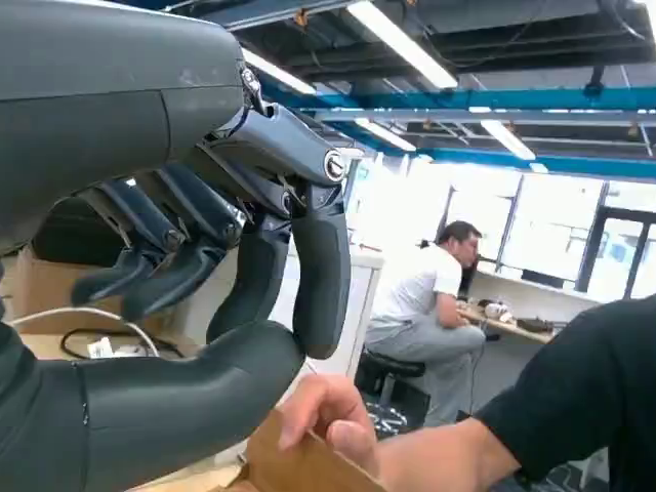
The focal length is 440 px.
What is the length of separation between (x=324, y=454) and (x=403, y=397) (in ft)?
7.476

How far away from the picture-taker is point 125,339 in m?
0.734

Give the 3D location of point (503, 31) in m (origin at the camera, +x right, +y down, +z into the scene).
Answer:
(1.246, -1.528, 3.167)

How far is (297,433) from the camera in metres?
0.275

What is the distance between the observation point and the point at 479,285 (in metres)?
2.558

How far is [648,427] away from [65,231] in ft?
2.812

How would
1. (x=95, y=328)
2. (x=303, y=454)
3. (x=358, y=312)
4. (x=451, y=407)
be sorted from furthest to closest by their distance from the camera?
(x=451, y=407) > (x=95, y=328) > (x=358, y=312) > (x=303, y=454)

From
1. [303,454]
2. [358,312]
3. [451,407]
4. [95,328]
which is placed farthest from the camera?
[451,407]

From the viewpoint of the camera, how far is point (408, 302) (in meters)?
2.057

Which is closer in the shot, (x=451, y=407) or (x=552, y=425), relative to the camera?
(x=552, y=425)

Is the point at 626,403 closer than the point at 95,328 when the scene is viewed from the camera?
Yes

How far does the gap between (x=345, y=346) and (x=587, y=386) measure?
1.014 ft

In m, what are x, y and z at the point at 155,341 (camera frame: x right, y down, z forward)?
(-0.308, 0.171, 0.765)

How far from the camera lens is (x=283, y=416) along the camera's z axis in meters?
0.291

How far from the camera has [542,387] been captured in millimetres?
576

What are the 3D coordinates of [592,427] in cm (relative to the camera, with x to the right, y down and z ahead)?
(32.9, 22.7, 55.6)

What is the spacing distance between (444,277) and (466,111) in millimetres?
2363

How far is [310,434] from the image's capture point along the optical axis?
28.0 cm

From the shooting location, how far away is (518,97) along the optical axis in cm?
363.1

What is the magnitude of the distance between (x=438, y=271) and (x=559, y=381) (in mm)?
1497

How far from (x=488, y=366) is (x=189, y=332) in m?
1.930

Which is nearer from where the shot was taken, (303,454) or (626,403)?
(303,454)

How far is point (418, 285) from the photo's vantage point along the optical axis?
204.6cm
